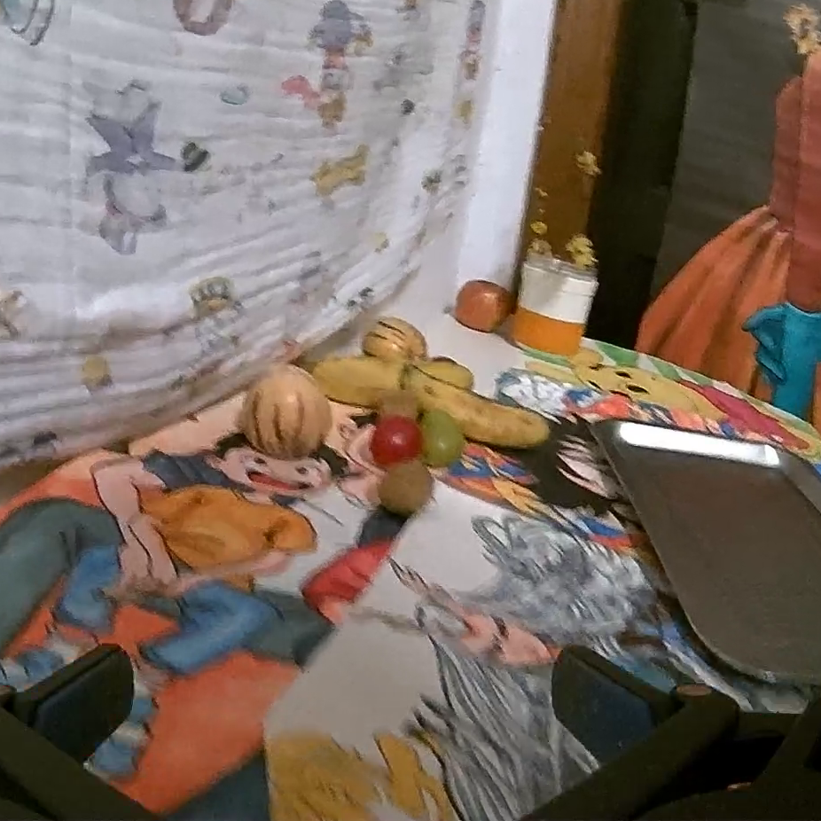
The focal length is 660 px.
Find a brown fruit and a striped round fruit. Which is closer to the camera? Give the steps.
Brown fruit: pixel (480, 307), depth ~ 71.2 cm
Striped round fruit: pixel (284, 423), depth ~ 34.6 cm
Comparison: 34.6 < 71.2
Answer: striped round fruit
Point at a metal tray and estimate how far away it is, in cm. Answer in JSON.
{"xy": [786, 587], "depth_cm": 30.9}
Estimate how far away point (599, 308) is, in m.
0.923
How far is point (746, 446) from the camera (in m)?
0.467
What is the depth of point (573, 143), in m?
0.661
